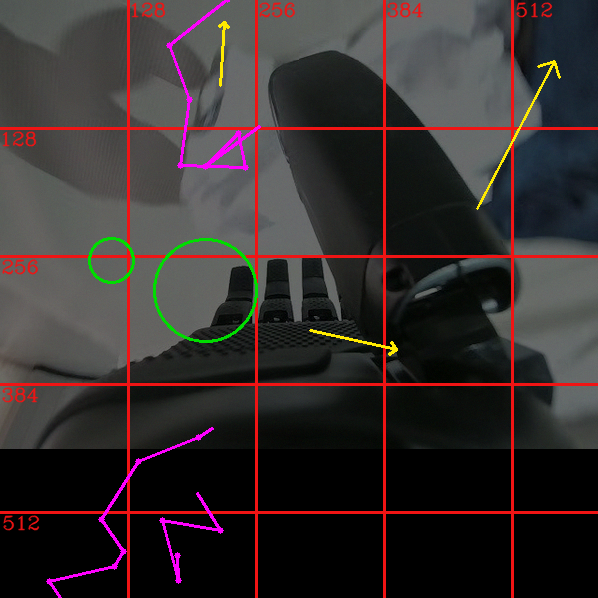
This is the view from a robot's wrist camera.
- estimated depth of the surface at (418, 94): 21.5 cm
